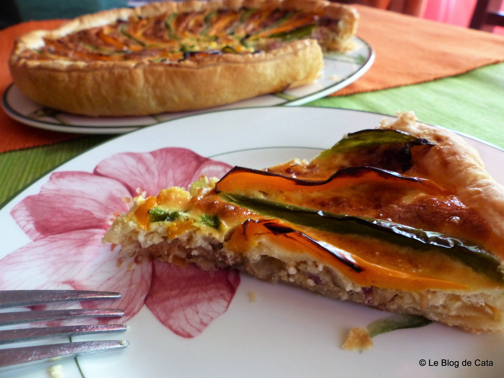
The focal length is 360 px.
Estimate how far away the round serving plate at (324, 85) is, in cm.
34.9
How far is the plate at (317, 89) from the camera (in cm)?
34.9
